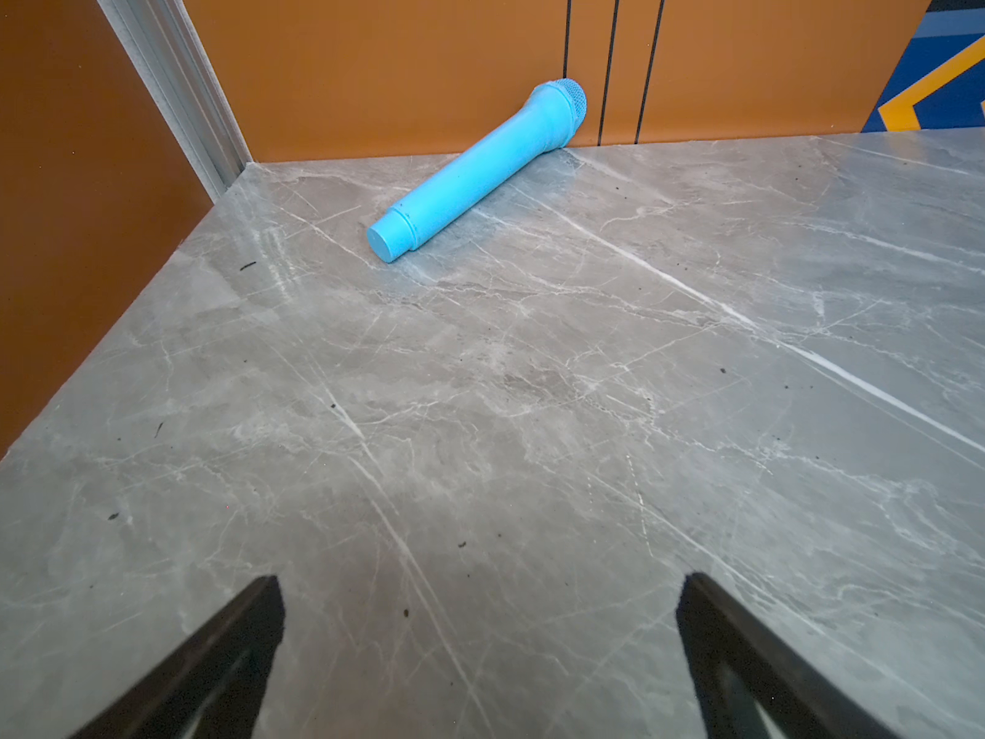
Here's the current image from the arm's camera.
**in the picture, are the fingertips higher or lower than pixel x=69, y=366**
lower

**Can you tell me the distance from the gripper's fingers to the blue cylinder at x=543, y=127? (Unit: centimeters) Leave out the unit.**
33.8

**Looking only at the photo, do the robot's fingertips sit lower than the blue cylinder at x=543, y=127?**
yes

